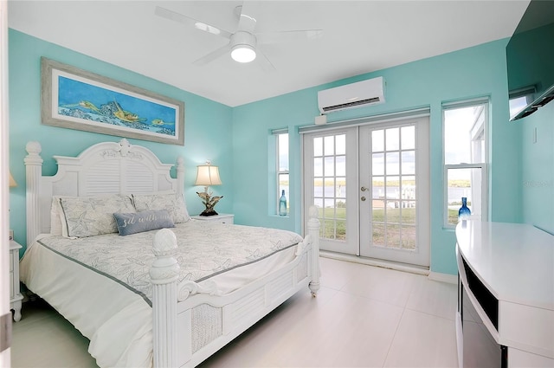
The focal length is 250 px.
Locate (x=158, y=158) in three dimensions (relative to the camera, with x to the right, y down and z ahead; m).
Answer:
(-1.61, -0.35, 3.46)

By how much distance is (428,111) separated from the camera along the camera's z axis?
298 cm

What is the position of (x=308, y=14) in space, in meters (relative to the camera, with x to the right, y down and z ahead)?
(0.26, -1.41, 2.10)

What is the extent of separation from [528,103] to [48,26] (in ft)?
12.4

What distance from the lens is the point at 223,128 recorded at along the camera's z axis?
14.5ft

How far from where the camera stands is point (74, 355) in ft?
5.41

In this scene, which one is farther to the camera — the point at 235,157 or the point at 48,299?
the point at 235,157

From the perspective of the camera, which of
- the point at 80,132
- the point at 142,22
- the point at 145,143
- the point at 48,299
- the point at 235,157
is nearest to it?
the point at 48,299

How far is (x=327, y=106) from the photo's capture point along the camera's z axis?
3381 millimetres

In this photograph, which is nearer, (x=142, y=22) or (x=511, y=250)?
(x=511, y=250)

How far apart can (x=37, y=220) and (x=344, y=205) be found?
351 cm

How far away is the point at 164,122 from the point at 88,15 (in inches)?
57.7

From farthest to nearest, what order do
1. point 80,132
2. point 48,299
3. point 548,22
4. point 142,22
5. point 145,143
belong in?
point 145,143 → point 80,132 → point 142,22 → point 48,299 → point 548,22

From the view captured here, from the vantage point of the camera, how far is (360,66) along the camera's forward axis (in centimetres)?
304

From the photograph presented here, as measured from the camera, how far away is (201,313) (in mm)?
1369

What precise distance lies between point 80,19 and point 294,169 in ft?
9.46

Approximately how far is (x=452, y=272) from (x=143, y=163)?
383 cm

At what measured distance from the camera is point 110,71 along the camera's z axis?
2.94m

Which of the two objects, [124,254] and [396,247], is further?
[396,247]

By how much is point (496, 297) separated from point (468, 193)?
2523mm

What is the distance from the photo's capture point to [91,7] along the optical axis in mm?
2049

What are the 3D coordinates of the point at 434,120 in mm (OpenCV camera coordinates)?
(1775, -714, 2865)

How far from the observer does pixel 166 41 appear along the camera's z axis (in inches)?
99.1
